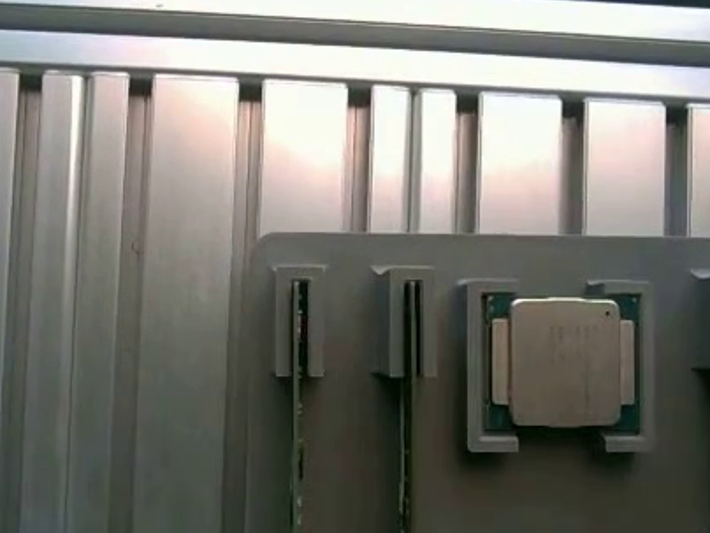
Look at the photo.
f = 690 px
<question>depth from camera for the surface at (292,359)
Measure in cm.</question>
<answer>21.8</answer>
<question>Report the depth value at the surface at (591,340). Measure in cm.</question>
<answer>23.8</answer>
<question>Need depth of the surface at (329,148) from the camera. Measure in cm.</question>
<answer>25.6</answer>
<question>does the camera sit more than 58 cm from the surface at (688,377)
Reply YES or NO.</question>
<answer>NO</answer>
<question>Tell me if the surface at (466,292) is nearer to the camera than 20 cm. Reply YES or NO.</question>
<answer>NO</answer>
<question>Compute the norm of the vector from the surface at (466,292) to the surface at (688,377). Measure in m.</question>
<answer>0.088</answer>
